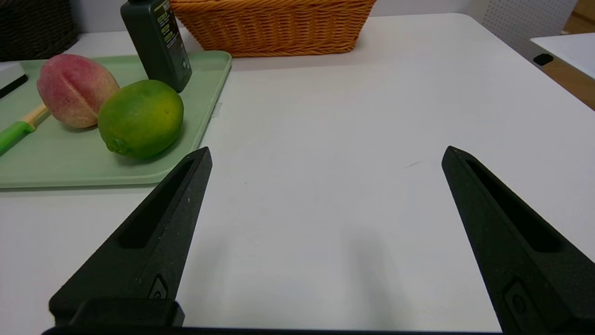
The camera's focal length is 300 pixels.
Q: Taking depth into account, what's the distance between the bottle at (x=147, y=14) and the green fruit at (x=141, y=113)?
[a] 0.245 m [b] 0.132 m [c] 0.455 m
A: b
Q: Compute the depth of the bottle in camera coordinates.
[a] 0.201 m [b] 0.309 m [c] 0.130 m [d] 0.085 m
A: b
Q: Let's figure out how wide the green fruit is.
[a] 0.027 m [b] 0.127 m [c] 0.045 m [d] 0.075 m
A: d
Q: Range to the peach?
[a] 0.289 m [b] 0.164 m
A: a
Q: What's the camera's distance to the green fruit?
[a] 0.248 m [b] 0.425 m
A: a
